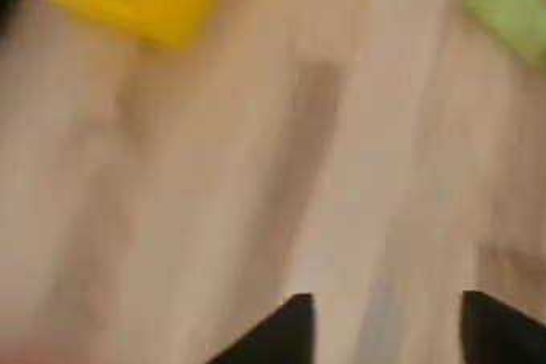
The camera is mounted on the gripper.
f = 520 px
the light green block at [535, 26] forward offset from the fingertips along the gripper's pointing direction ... 0.19 m
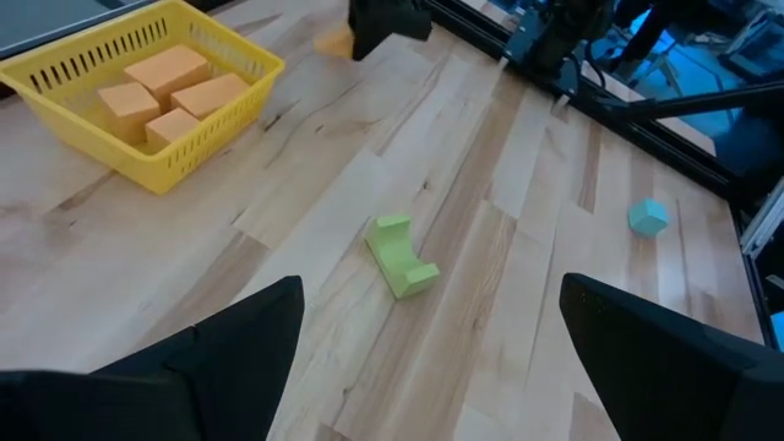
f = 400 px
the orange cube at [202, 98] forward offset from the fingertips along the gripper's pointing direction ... 0.24 m
